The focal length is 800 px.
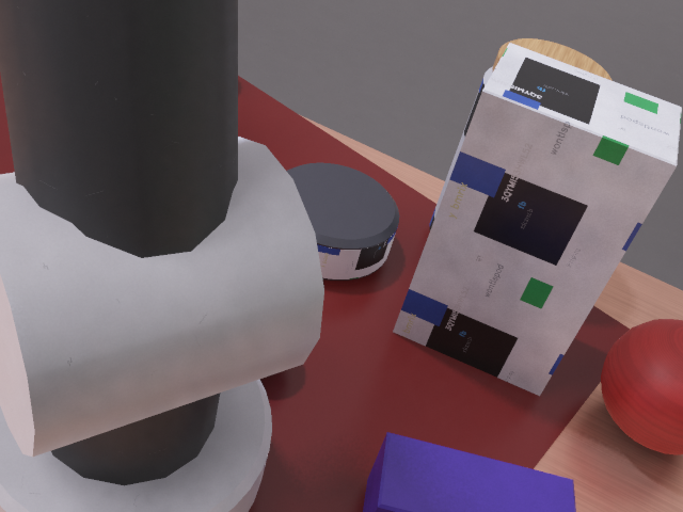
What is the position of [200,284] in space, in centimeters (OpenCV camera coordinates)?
(-4.7, 0.9, 26.8)

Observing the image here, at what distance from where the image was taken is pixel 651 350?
0.42 metres

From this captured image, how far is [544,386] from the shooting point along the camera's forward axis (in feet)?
1.50

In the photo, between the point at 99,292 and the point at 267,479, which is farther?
the point at 267,479

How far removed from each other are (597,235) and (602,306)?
16.5 centimetres

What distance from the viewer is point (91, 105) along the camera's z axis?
0.767 feet

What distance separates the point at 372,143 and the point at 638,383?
171.8cm

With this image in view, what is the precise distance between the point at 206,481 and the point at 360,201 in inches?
8.89

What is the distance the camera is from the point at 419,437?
0.42 m

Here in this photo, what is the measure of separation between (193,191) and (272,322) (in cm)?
5.8

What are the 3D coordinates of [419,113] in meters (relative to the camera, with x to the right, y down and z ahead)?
(0.224, -0.406, 2.265)

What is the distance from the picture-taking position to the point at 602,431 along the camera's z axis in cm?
45.5

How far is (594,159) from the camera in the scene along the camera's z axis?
14.46 inches

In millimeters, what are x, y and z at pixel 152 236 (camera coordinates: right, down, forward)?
(-61, -6, 257)

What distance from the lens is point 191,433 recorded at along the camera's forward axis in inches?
12.96

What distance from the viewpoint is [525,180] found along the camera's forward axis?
1.269 feet

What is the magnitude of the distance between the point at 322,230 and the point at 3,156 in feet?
0.72

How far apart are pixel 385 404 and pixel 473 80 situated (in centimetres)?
218.4

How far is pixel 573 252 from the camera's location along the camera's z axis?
1.311 feet
